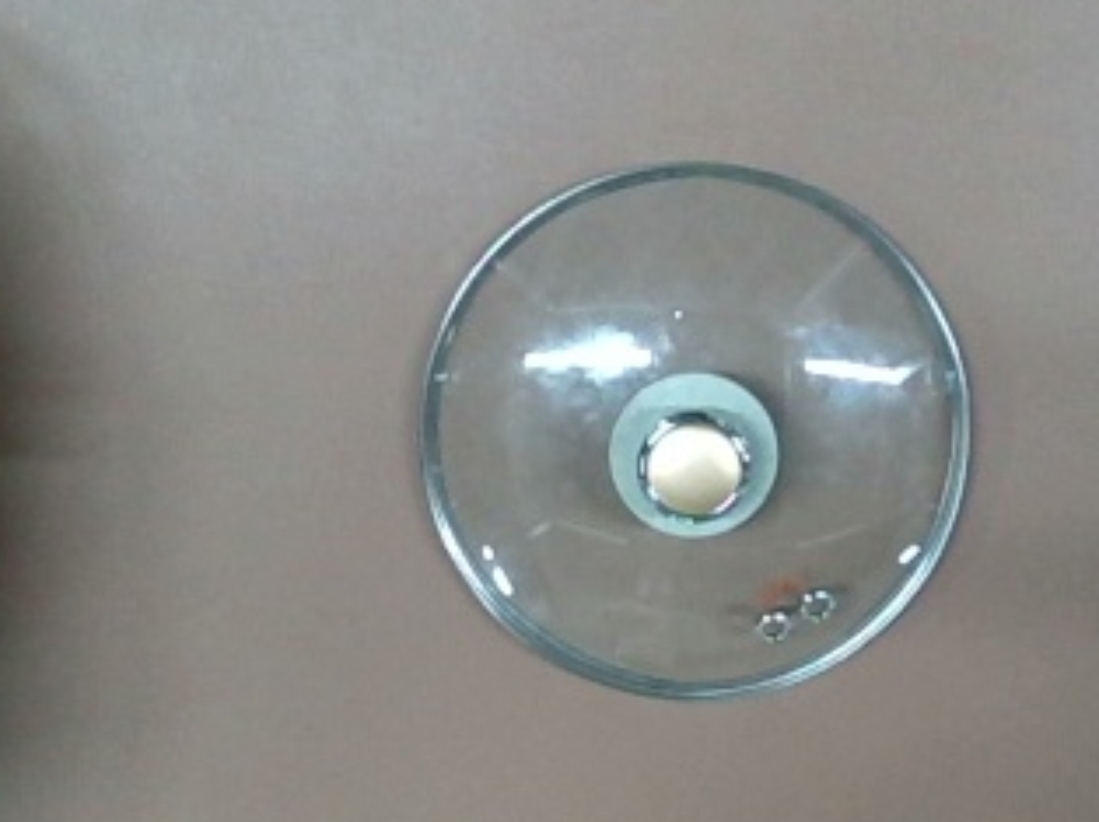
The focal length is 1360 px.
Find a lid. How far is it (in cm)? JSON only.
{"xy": [698, 397], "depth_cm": 55.8}
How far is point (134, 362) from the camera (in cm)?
60.5
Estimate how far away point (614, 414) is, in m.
0.596
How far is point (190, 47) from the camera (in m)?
0.578
